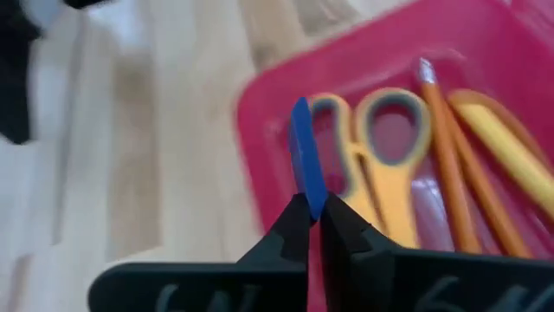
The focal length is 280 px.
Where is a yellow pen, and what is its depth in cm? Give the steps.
Location: (512, 148)
Edge pixels: (497, 162), (529, 134)
Size in pixels = √((529 − 497)² + (162 − 134)²) = 43 px
True size ≈ 2.1 cm
Distance from the camera = focal length × true size ÷ size in pixels = 280 × 2.1 ÷ 43 = 13.7 cm
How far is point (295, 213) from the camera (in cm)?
8.5
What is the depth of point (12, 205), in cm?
24.9
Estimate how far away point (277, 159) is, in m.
0.179
